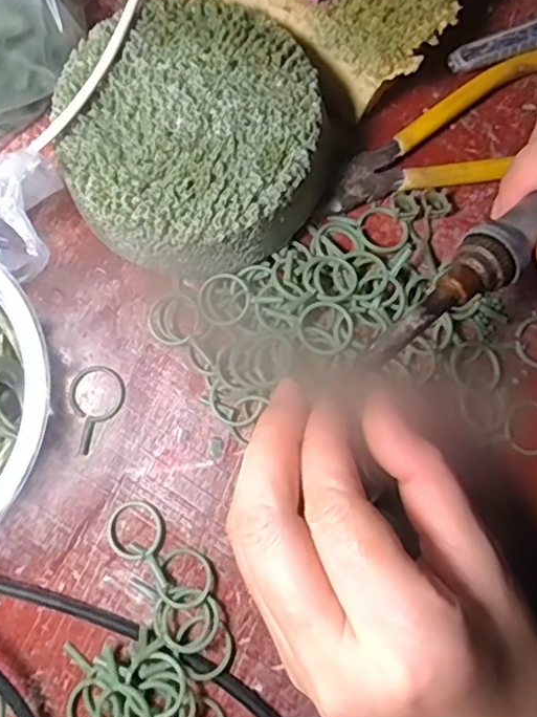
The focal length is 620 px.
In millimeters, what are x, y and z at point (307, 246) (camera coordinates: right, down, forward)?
(16, -49, 267)

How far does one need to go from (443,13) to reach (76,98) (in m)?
0.151

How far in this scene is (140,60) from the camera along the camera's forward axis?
0.221 m

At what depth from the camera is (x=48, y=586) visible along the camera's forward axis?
25.2cm

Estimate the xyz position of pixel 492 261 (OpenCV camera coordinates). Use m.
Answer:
(0.074, -0.033, 0.209)

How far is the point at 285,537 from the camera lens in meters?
0.185

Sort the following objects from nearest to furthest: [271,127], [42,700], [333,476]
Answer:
[333,476]
[271,127]
[42,700]

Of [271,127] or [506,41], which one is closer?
[271,127]

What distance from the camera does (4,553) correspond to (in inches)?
9.94

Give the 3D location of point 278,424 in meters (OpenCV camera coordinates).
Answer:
(0.003, 0.020, 0.208)

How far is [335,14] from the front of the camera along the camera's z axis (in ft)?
0.775

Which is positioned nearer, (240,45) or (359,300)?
(240,45)

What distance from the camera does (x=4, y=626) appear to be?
0.824 ft

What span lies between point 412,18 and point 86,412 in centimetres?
20.9

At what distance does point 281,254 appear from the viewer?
0.853 ft

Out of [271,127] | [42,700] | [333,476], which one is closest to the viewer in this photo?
[333,476]

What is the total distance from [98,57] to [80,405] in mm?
139

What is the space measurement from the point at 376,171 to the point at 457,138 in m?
0.047

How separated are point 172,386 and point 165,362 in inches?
0.41

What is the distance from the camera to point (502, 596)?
201mm

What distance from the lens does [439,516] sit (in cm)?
20.7

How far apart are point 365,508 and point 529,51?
0.729 feet

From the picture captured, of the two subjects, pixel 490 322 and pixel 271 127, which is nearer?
pixel 271 127
